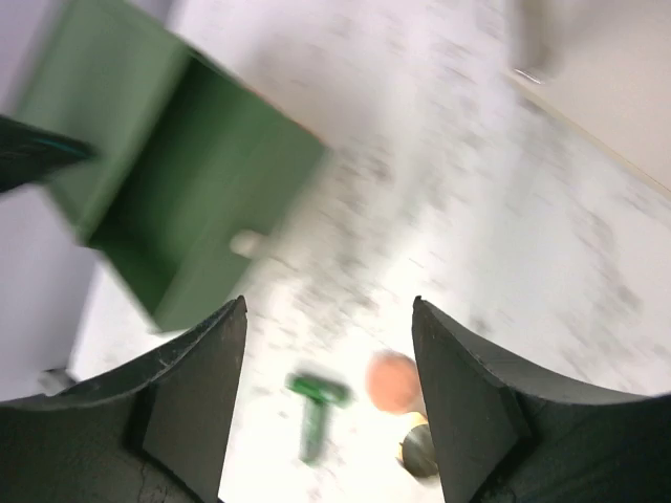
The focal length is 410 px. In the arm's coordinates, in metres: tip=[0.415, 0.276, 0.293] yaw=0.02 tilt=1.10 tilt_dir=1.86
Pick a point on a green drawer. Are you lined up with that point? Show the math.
Green drawer: at (201, 162)
Spot straight below the gripper: (465, 315)
Error right in the image: about -0.182 m
Error up in the image: about 0.132 m
Image right, in the arm's axes = (cos(yaw), sin(yaw)) = (cos(0.02), sin(0.02)) = (1.000, 0.020)
Image up, in the arm's axes = (-sin(yaw), cos(yaw)) = (-0.020, 1.000)
Move = error right * image right + error up * image up = -0.182 * (1.000, 0.020) + 0.132 * (-0.020, 1.000) = (-0.185, 0.128) m
Goal = tip + move = (0.415, 0.276) + (-0.185, 0.128) = (0.230, 0.404) m
Length of the move = sqrt((-0.185)^2 + 0.128^2) = 0.225 m
Lined up (within 0.02 m)? 0.225 >= 0.02, so no
